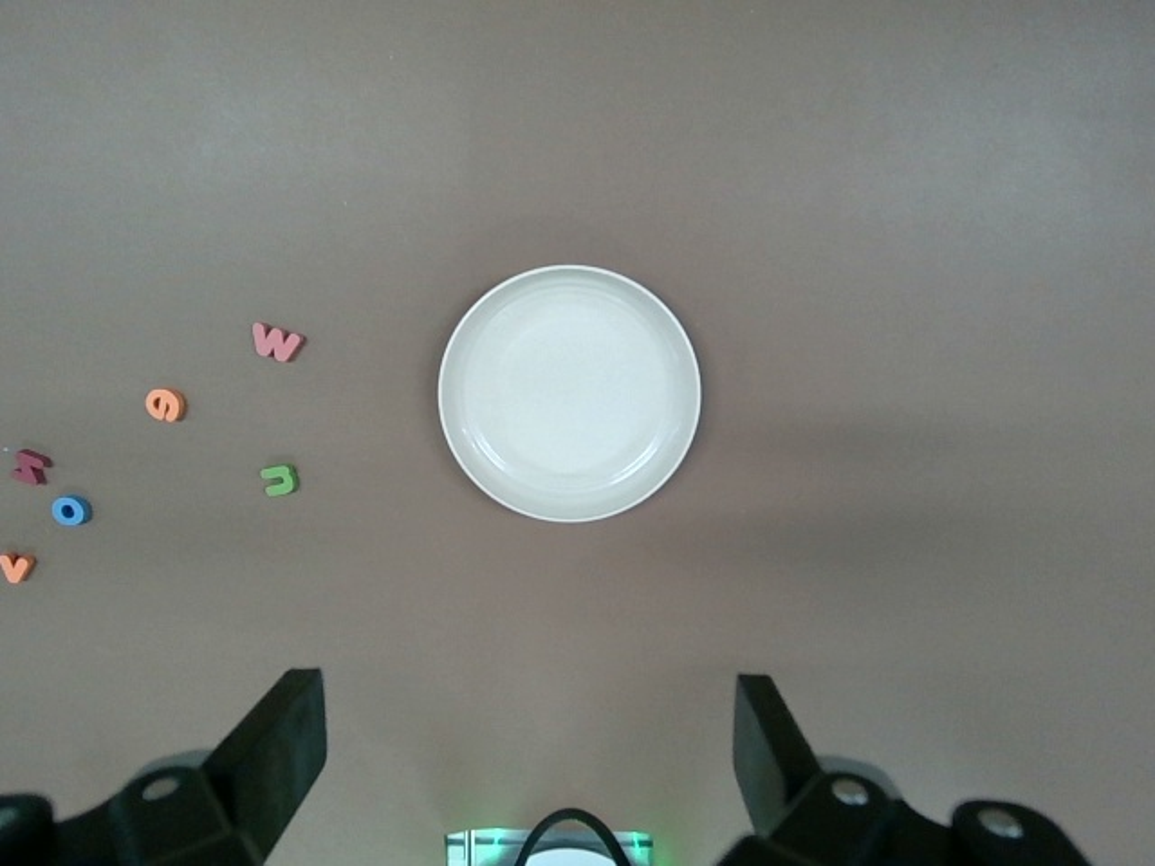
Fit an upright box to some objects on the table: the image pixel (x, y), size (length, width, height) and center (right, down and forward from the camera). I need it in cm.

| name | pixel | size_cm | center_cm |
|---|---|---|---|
| white plate | [567, 392] | [19.5, 19.2, 1.7] | [-0.6, -2.7, 54.3] |

